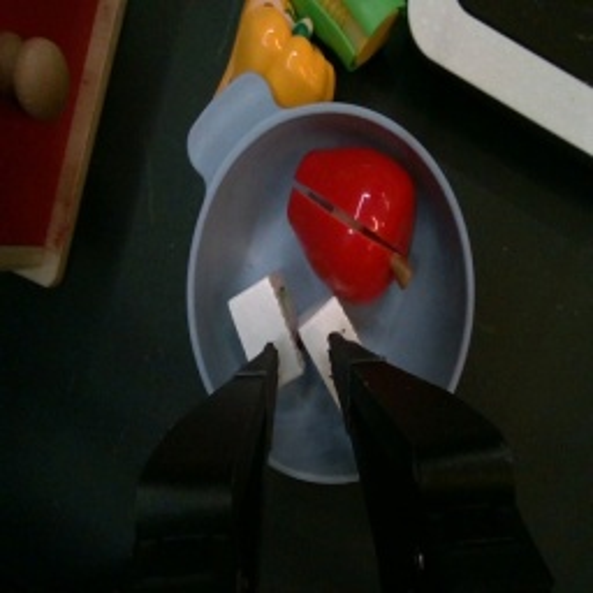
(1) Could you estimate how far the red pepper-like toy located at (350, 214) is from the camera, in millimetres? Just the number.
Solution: 154
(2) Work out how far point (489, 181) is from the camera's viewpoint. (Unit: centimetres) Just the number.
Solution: 20.1
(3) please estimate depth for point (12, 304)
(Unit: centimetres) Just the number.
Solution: 22.2
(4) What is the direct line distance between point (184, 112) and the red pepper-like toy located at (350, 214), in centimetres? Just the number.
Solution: 11.5
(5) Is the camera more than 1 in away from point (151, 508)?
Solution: yes
